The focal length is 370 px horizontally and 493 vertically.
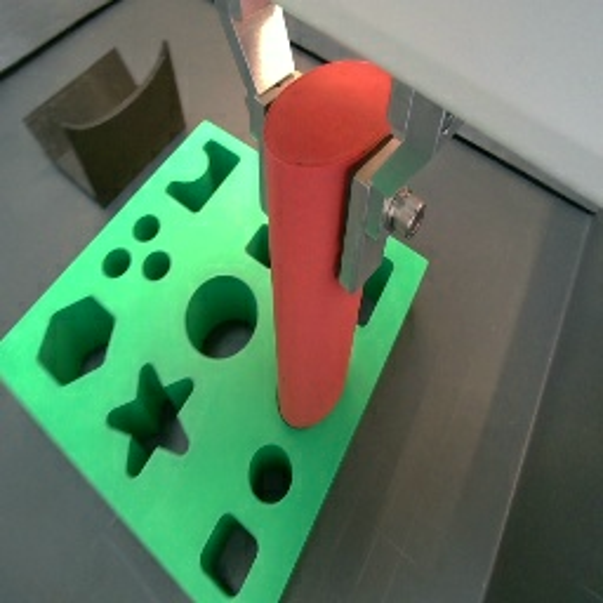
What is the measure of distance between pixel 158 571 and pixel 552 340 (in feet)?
1.104

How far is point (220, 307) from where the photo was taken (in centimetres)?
30.1

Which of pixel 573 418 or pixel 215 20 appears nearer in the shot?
pixel 573 418

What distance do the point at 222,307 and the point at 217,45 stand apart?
1.035 feet

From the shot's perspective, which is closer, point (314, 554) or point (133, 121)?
point (314, 554)

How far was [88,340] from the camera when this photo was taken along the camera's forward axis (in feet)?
0.962

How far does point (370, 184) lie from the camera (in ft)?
0.353

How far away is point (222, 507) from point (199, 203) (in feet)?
0.668

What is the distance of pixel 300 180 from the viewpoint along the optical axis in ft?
0.375

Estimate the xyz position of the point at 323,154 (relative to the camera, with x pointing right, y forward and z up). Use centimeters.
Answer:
(0.9, 11.3, 3.4)

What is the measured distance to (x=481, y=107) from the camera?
66mm

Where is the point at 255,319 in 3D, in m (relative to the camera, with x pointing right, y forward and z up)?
(-0.031, 0.292, -0.009)

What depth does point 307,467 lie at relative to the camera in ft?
0.730

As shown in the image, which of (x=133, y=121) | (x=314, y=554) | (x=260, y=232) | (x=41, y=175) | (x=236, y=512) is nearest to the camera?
(x=236, y=512)

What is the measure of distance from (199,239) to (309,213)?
18.8cm

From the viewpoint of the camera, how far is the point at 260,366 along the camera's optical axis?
0.817 ft

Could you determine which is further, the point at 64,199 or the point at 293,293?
the point at 64,199

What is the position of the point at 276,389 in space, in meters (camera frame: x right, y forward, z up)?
(-0.012, 0.241, -0.042)

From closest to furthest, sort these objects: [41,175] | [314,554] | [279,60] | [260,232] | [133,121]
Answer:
[279,60]
[314,554]
[260,232]
[133,121]
[41,175]

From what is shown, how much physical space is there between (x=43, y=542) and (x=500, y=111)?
31.4cm

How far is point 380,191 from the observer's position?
4.17 inches

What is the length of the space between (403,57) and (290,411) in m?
0.172

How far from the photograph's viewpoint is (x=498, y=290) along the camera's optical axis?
33.1 cm
